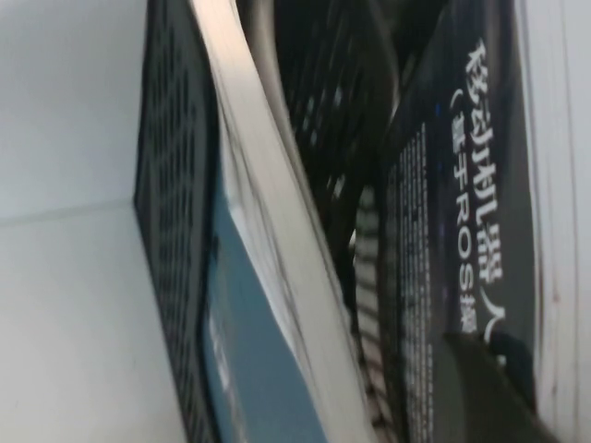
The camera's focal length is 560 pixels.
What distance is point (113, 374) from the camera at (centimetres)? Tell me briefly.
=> Approximately 43.7 cm.
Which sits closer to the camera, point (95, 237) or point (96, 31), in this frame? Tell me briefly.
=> Point (96, 31) is nearer.
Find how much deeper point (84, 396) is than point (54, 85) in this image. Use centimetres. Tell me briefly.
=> Something like 9.4 cm.
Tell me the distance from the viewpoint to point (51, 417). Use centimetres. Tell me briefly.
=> The camera is 41.1 cm from point (51, 417).
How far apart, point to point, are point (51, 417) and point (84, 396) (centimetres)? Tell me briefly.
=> Around 2.6 cm.
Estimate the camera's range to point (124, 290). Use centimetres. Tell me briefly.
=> Around 46.7 cm.
